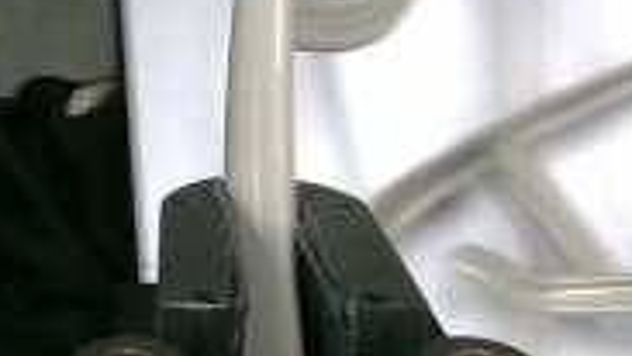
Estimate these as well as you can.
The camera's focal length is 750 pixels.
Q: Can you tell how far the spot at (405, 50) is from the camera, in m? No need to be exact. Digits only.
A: 0.27
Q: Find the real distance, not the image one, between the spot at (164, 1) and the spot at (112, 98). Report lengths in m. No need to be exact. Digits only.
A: 0.10
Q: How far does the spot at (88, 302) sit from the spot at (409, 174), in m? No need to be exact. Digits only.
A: 0.17
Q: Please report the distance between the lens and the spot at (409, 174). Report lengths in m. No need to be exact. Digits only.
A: 0.22
